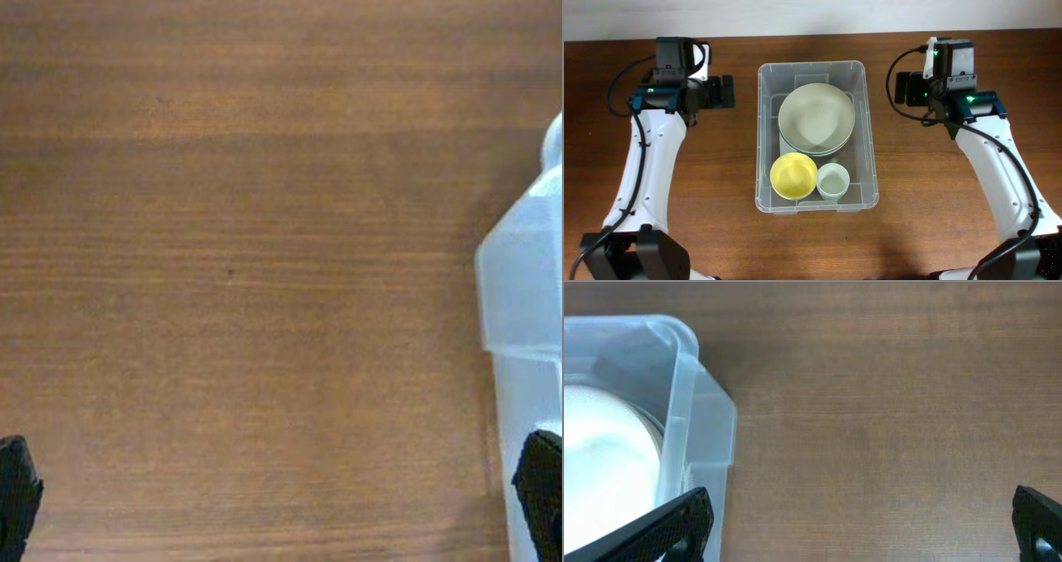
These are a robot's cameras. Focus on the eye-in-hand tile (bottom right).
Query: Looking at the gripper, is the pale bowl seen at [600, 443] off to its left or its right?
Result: left
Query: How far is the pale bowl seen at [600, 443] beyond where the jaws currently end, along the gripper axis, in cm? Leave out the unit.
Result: 15.6
